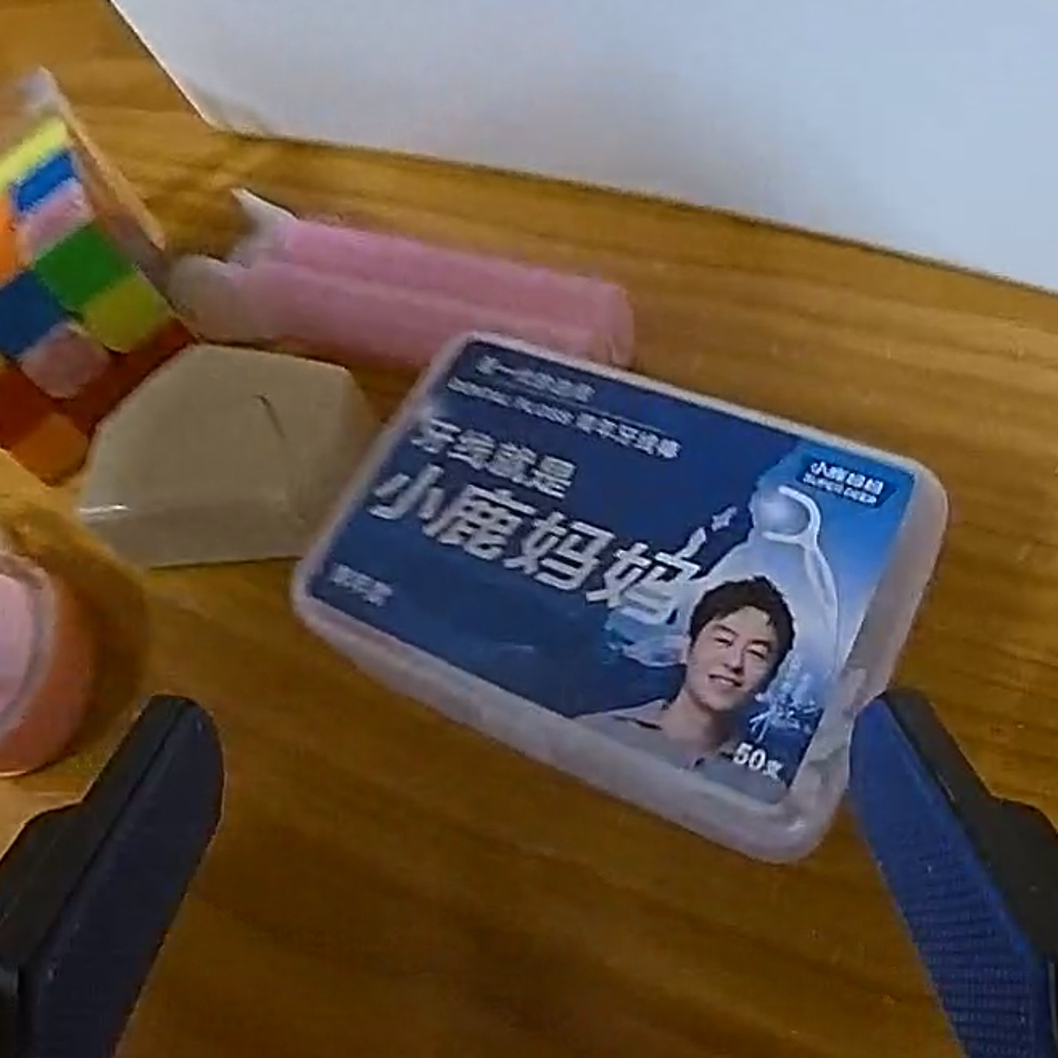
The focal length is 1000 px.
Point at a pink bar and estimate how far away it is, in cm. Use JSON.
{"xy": [438, 297], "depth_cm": 19.3}
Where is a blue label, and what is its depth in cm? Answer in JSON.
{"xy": [624, 586], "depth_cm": 13.8}
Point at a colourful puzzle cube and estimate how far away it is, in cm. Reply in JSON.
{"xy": [28, 297], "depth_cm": 18.9}
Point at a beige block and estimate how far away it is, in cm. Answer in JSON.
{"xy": [229, 474], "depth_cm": 17.9}
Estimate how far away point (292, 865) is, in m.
0.161
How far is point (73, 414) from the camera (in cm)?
21.4
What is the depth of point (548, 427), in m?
0.155
